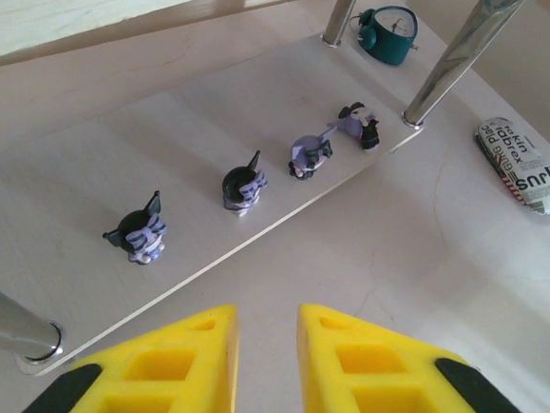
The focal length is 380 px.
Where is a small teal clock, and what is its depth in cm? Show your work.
Pixel: (387, 34)
Edges: (357, 36), (416, 36)
Apparent size = 416 - 357 = 59 px
Real size ≈ 9.2 cm
Distance from the camera = focal length × real size / apparent size = 380 × 9.2 / 59 = 59.3 cm
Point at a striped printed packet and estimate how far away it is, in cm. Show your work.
Pixel: (522, 161)
Edges: (501, 180), (540, 152)
Apparent size = √((540 - 501)² + (180 - 152)²) = 48 px
Real size ≈ 6.6 cm
Distance from the camera = focal length × real size / apparent size = 380 × 6.6 / 48 = 52.2 cm
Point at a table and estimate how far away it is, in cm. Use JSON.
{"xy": [384, 241], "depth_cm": 46.0}
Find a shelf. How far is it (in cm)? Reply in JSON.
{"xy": [100, 137], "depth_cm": 38.0}
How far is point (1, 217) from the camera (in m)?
0.321
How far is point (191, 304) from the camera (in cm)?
37.8
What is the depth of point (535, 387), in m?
0.405
